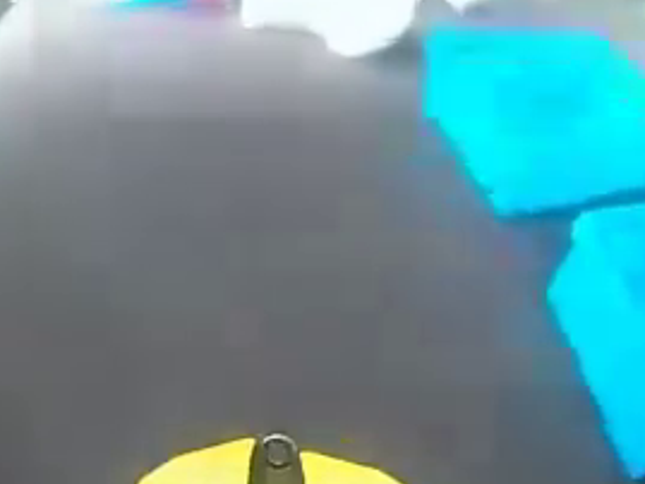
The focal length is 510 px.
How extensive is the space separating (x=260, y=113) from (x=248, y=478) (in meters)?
0.262

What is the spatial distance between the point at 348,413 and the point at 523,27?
1.409ft

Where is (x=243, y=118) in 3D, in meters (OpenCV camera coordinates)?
(-0.049, -0.077, 0.310)

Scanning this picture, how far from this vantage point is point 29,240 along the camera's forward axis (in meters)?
0.232

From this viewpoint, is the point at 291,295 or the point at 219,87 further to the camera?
the point at 219,87

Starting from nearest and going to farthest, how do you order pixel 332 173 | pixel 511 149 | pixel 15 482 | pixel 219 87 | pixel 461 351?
pixel 15 482, pixel 461 351, pixel 511 149, pixel 332 173, pixel 219 87

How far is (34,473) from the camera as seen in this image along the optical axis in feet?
0.527

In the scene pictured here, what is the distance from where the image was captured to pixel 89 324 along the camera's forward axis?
8.17 inches

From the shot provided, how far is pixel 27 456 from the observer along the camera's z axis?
164 mm

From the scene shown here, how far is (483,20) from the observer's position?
44.9cm

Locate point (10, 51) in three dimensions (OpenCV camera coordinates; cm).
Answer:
(-26.4, -16.0, 35.2)

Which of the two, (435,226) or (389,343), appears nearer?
(389,343)

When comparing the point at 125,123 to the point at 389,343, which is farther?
the point at 125,123

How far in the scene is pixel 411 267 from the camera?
247mm

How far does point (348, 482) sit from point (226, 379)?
4.64 inches

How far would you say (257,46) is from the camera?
0.370 m

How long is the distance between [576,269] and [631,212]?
1.64 inches

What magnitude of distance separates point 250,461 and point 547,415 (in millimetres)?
160

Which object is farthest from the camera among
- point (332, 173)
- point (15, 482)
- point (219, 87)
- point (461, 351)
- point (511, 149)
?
point (219, 87)

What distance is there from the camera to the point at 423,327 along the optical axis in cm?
22.5

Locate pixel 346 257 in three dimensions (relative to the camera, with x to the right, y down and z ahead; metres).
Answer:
(0.012, 0.008, 0.247)

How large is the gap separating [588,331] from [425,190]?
0.396 ft

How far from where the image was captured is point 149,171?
27.2 cm
